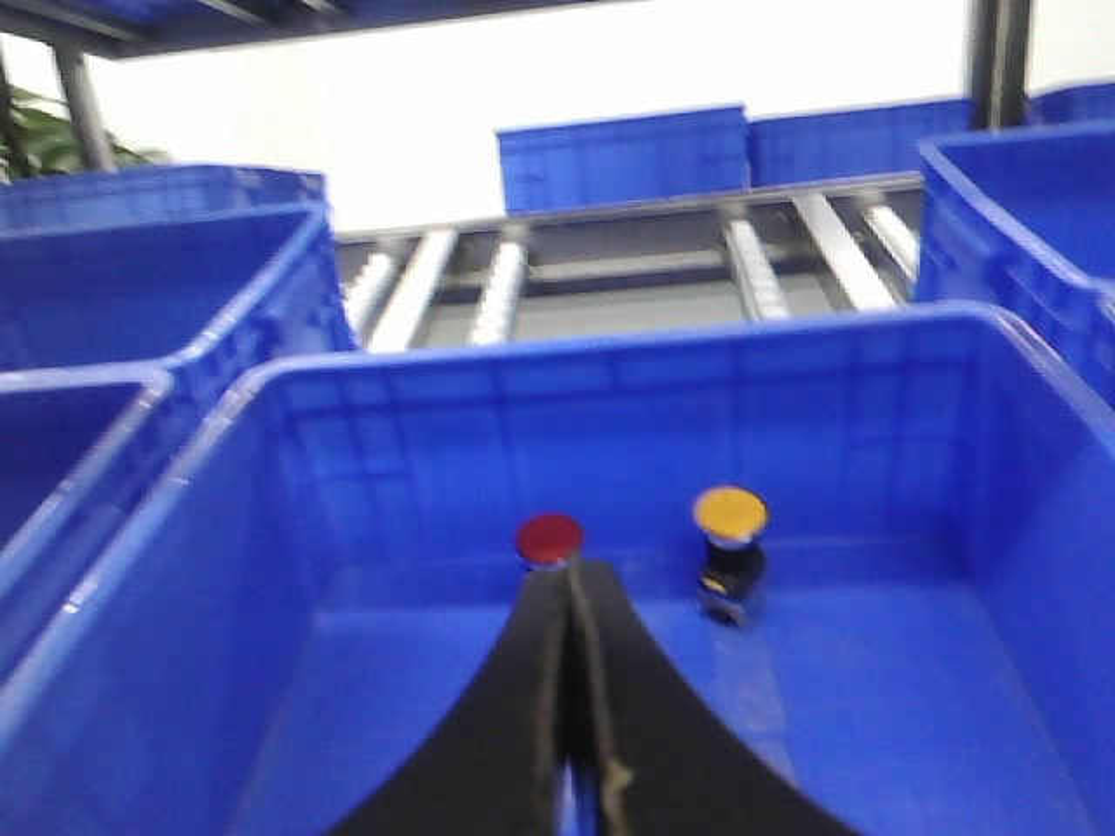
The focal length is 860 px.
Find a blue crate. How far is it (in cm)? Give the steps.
Location: (598, 164)
Edge pixels: (502, 173), (746, 147)
Apparent span = √((746 − 502)² + (173 − 147)²) = 245 px
Physical span ≈ 43.6 cm
Distance from the camera = focal length × physical span ÷ apparent span = 860 × 43.6 ÷ 245 = 153.0 cm
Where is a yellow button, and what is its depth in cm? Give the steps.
Location: (729, 512)
Edge pixels: (694, 512), (767, 512)
Apparent span = 767 − 694 = 73 px
Physical span ≈ 4.0 cm
Distance from the camera = focal length × physical span ÷ apparent span = 860 × 4.0 ÷ 73 = 47.1 cm
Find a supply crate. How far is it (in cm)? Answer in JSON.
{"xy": [849, 143], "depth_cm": 184.1}
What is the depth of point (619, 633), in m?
0.093
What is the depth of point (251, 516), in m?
0.474
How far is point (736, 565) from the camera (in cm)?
48.4
